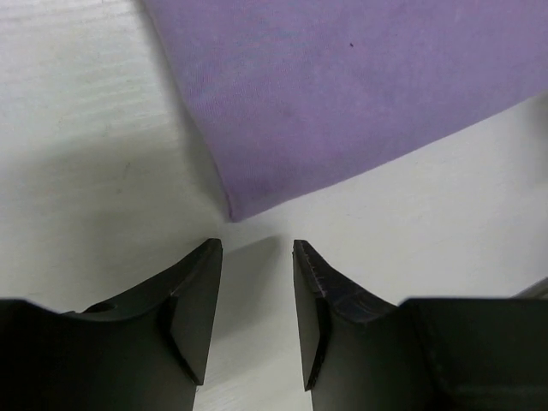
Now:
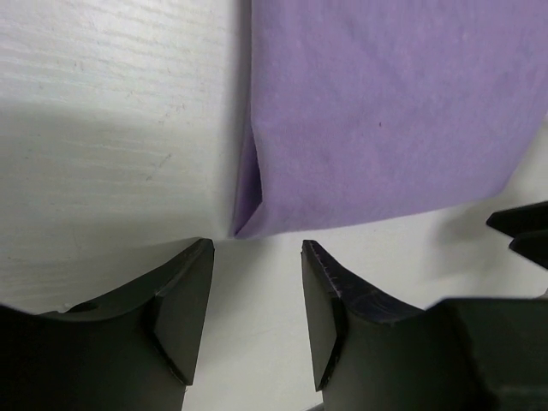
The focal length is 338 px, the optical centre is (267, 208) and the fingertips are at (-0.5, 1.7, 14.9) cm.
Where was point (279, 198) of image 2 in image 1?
[243, 176]
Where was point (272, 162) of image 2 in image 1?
[219, 140]
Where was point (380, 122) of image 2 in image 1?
[351, 41]
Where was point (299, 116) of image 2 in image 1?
[238, 76]
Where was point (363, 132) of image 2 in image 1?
[329, 63]
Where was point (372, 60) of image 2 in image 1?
out of view
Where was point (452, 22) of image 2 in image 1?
out of view
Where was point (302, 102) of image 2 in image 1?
[237, 58]
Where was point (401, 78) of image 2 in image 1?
out of view
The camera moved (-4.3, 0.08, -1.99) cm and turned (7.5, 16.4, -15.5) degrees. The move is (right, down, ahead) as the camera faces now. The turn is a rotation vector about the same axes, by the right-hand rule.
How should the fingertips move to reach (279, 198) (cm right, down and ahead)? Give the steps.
Same point in image 1: (243, 176)
Lens distortion: small
Without the rotation = (243, 176) rotated by (-7.5, -16.4, 15.5) degrees = (147, 200)
Shift in x = 147 - 279 = -132 px
Pixels from centre = 147 - 267 = -120 px
Depth = (focal length * move right - pixels from centre * move ahead) / shift = (338 * (-4.3) - (-120) * (-1.99)) / (-132) = (-1453.4 - 238.8) / (-132) = -1692.2 / (-132) = 12.8 cm
Right of the camera = (x - centre x) * depth / focal length = (279 - 267) * 12.8 / 338 = 0.5 cm
Down from the camera = (y - centre y) * depth / focal length = (198 - 208) * 12.8 / 338 = -0.4 cm
Offset = (right, down, depth) - fingertips = (0.5, -0.4, 12.8) - (-0.5, 1.7, 14.9) = (1.0, -2.1, -2.1) cm
Would closing now pinch that exact spot? no
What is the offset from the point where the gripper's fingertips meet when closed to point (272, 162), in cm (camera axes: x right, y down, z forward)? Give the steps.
Same point in image 1: (219, 140)
Lens distortion: small
Without the rotation = (219, 140) rotated by (-7.5, -16.4, 15.5) degrees = (132, 157)
Shift in x = 132 - 272 = -140 px
Pixels from centre = 132 - 267 = -135 px
Depth = (focal length * move right - pixels from centre * move ahead) / shift = (338 * (-4.3) - (-135) * (-1.99)) / (-140) = (-1453.4 - 268.65) / (-140) = -1722.05 / (-140) = 12.3 cm
Right of the camera = (x - centre x) * depth / focal length = (272 - 267) * 12.3 / 338 = 0.2 cm
Down from the camera = (y - centre y) * depth / focal length = (162 - 208) * 12.3 / 338 = -1.7 cm
Offset = (right, down, depth) - fingertips = (0.2, -1.7, 12.3) - (-0.5, 1.7, 14.9) = (0.7, -3.4, -2.6) cm
Would closing now pinch that exact spot? no
